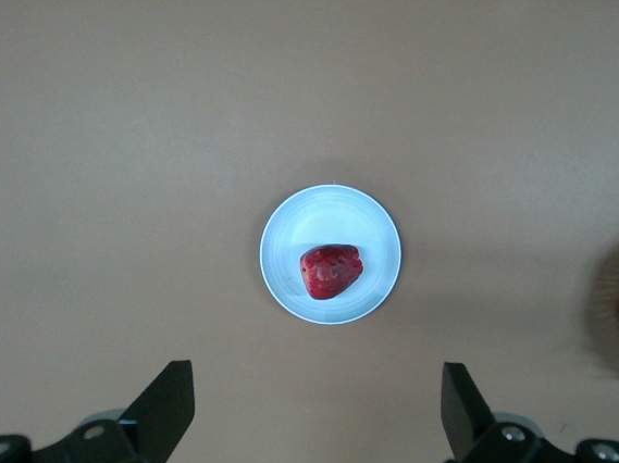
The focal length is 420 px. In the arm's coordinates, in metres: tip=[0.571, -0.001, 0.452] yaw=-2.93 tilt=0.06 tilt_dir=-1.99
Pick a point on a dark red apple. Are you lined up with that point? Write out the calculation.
Dark red apple: at (332, 266)
Spot straight below the gripper: (325, 265)
Error right in the picture ≈ 0.009 m
Error up in the picture ≈ -0.002 m
Picture right, in the arm's axes = (cos(yaw), sin(yaw)) = (cos(-2.93), sin(-2.93)) = (-0.978, -0.210)
Picture up, in the arm's axes = (-sin(yaw), cos(yaw)) = (0.210, -0.978)
Move = error right × picture right + error up × picture up = 0.009 × (-0.978, -0.210) + (-0.002) × (0.210, -0.978) = (-0.009, 0.000) m
Target = tip + move = (0.571, -0.001) + (-0.009, 0.000) = (0.562, -0.001) m
Length of the move = √((-0.009)² + 0.000²) = 0.009 m
Lined up (within 0.02 m)? 0.009 < 0.02, so yes
